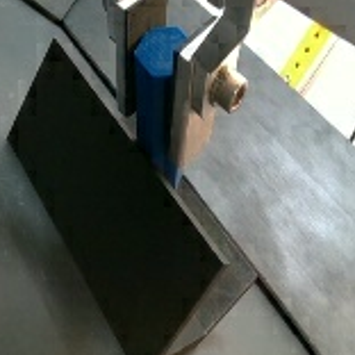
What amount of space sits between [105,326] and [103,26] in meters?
0.420

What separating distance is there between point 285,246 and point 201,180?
0.100m

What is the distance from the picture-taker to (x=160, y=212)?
0.456 ft

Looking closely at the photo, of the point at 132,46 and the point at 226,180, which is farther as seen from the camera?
the point at 226,180

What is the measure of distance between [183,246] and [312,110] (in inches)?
15.14

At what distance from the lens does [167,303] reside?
135 mm

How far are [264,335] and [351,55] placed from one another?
1.287ft

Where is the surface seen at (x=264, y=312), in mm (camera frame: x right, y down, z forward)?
(74, 87, 312)

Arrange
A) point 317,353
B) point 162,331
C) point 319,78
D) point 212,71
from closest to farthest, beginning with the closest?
point 212,71, point 162,331, point 317,353, point 319,78

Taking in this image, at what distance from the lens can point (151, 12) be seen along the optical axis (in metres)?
0.138

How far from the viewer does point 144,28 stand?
13.9 cm

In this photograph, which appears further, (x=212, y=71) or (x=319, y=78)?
(x=319, y=78)

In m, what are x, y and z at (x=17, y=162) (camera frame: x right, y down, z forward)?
(-0.082, -0.006, 0.174)

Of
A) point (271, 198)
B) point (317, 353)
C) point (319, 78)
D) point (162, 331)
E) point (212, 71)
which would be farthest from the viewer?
point (319, 78)

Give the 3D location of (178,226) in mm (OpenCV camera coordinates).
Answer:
(0, 14, 135)

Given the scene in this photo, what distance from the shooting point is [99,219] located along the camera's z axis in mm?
152

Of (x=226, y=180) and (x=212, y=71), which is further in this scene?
(x=226, y=180)

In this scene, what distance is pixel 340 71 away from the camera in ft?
1.786

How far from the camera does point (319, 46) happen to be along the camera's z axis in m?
0.531

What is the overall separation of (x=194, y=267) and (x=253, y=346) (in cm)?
13.4

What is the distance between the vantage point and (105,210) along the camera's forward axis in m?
0.150

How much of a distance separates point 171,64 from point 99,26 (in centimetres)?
40.5

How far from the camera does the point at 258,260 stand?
35.7 cm
